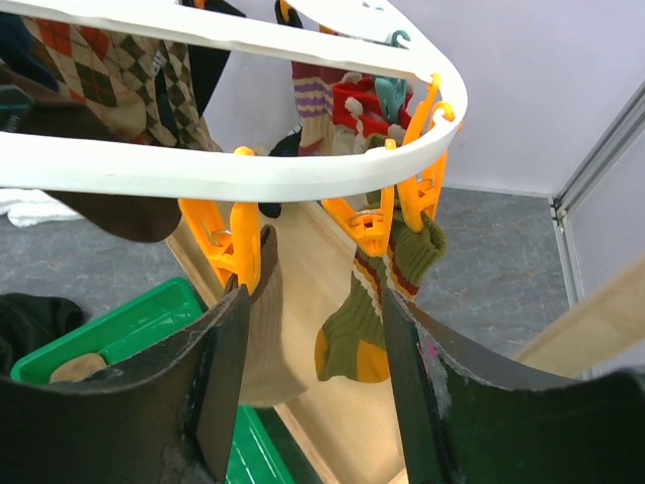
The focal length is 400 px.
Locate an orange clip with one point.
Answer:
(234, 237)

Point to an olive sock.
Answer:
[353, 334]

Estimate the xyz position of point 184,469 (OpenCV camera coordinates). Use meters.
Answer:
(-0.027, 0.045, 0.077)

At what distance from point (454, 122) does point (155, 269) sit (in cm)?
59.5

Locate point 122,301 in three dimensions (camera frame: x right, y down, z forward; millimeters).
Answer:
(-318, 94, 629)

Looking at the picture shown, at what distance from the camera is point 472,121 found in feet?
2.121

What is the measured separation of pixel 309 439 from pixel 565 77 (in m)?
0.600

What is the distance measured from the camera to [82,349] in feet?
1.834

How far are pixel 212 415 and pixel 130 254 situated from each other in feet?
2.152

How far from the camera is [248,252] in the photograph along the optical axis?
0.150 m

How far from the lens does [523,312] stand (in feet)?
1.977

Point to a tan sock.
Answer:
[267,344]

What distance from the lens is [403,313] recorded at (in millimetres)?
117

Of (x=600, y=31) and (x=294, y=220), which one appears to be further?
(x=294, y=220)

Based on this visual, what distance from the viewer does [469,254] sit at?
0.663 metres

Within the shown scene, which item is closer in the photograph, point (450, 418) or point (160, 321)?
point (450, 418)

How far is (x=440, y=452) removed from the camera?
8.0 centimetres

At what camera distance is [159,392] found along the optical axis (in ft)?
0.215

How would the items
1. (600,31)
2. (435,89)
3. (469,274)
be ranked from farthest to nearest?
(469,274) → (600,31) → (435,89)

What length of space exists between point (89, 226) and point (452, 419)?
2.569 ft
